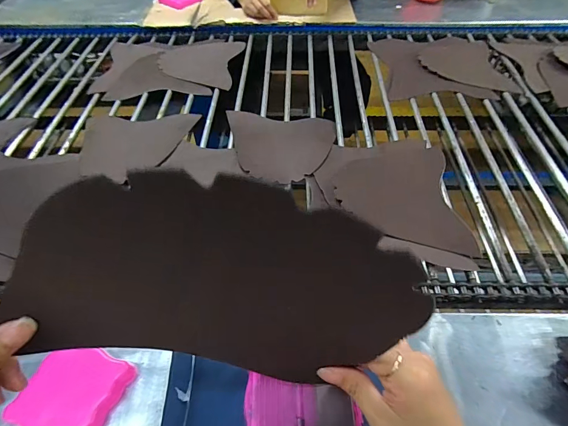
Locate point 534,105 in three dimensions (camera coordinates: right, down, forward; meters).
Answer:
(0.573, -0.246, 0.813)

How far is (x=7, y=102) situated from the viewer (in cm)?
85.1

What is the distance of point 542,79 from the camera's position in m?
0.856

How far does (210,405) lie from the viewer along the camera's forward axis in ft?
1.337

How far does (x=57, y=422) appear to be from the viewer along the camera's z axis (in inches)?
15.65

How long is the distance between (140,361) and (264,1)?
975 millimetres

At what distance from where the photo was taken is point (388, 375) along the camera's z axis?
0.233 m

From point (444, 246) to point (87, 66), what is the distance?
37.47 inches

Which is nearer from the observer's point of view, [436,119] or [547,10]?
[436,119]

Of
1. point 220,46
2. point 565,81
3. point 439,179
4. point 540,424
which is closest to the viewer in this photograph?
point 540,424

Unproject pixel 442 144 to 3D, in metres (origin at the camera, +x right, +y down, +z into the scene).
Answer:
(0.322, -0.140, 0.726)

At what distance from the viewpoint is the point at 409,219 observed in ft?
1.976

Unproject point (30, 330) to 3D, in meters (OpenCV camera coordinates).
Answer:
(-0.155, 0.072, 0.218)

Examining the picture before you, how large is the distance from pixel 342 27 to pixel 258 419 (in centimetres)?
103.5

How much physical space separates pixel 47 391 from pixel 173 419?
15.4 centimetres

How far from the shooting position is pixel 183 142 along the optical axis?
2.403ft

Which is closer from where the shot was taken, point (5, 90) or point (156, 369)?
point (156, 369)

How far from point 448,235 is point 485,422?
0.894 ft

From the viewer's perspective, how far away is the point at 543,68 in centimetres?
87.6

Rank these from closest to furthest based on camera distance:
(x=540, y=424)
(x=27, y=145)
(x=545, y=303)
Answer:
(x=540, y=424) < (x=545, y=303) < (x=27, y=145)

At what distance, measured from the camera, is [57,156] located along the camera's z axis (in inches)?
28.15

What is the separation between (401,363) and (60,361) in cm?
39.8

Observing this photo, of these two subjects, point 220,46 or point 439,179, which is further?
point 220,46
